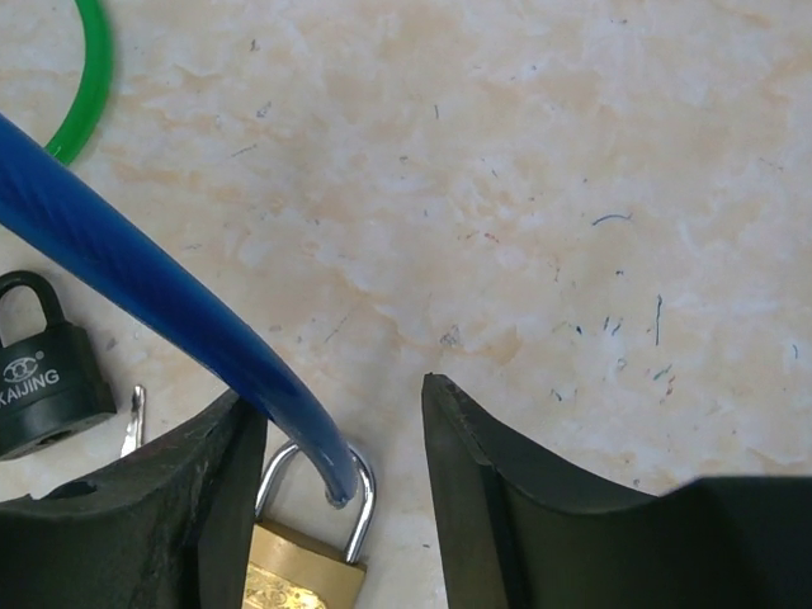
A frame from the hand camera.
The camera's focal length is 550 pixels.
How far are the fingers' ends from the large brass padlock near 302,571? 13.8 cm
